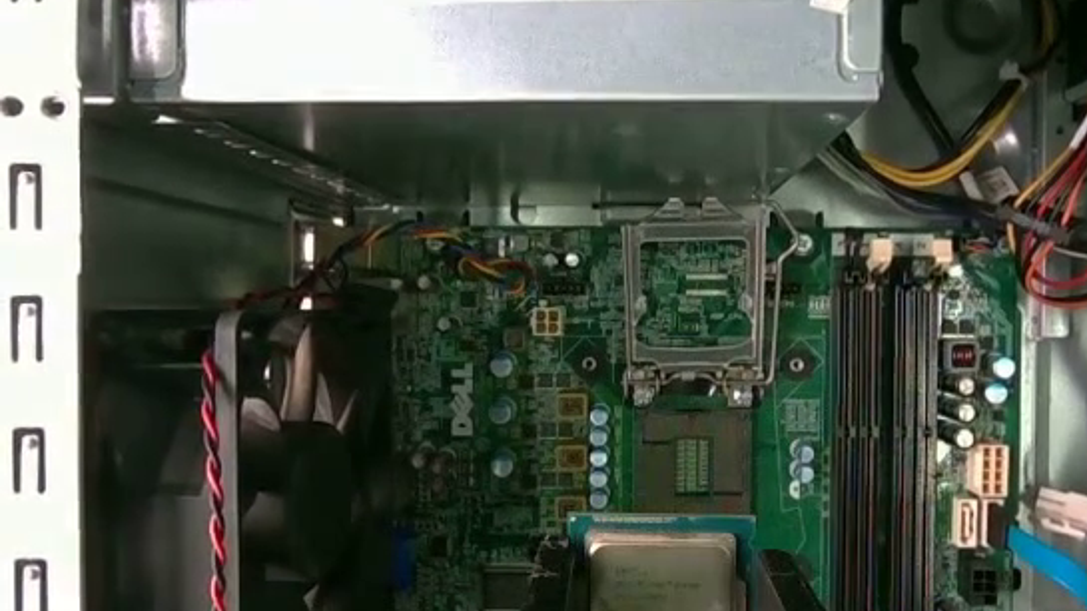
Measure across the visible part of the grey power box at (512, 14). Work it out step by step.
Actual size ≈ 12.8 cm
Opposite edges: (184, 14), (878, 14)
Apparent size = 878 - 184 = 694 px
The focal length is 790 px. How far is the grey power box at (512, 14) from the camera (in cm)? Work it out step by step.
Depth = focal length × actual size / apparent size = 790 × 12.8 / 694 = 14.6 cm
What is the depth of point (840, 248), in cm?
28.3
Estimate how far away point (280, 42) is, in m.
0.145
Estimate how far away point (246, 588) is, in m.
0.152
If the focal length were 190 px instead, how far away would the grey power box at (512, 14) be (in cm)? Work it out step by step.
Depth = focal length × actual size / apparent size = 190 × 12.8 / 694 = 3.5 cm
